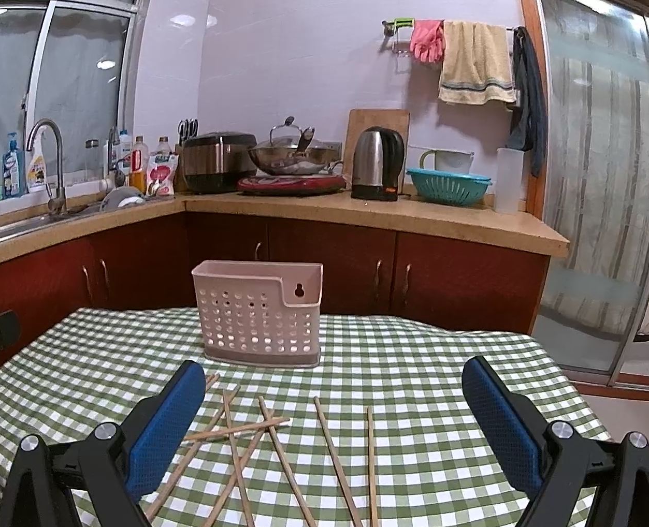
Q1. nearer the camera? the point at (485, 501) or the point at (103, 315)
A1. The point at (485, 501).

Q2. Which is closer to where the photo was taken from, the point at (457, 400) or the point at (295, 152)?
A2. The point at (457, 400).

Q3. How far away from the viewer does the point at (518, 172) sit?
A3. 32.7 in.

Q4. Which would the camera see as farther away: the point at (463, 18) or the point at (178, 38)?
A4. The point at (178, 38).

